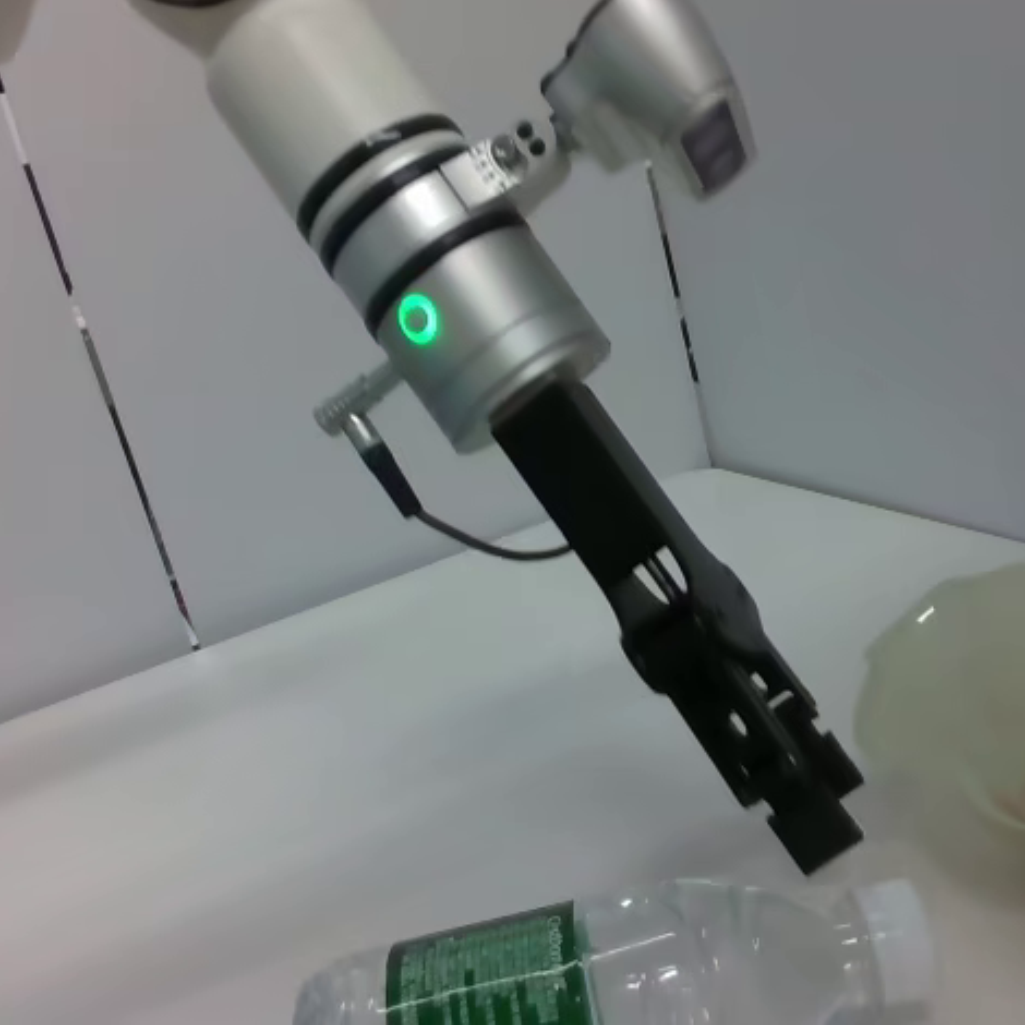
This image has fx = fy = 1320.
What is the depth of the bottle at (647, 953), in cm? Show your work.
Real span ≈ 15.9 cm
Opposite edges: (369, 953), (932, 953)
Apparent span = 932 − 369 = 563 px
Distance from the camera = focal length × real span ÷ apparent span = 1320 × 15.9 ÷ 563 = 37.3 cm
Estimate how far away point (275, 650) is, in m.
0.842
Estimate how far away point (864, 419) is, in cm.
82.2
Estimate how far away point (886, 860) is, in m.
0.466
